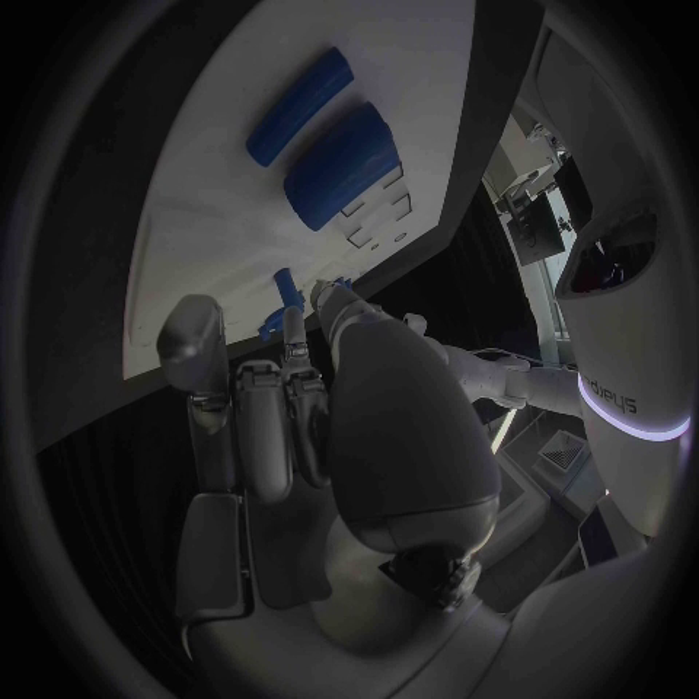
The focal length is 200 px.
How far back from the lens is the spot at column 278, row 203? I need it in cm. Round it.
12
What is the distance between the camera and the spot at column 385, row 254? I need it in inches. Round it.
13
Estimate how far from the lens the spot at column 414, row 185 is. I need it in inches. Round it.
7
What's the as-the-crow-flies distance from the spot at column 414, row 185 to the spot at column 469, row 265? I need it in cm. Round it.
127
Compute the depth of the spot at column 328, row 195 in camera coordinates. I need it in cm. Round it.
9
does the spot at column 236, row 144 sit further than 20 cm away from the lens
Nope
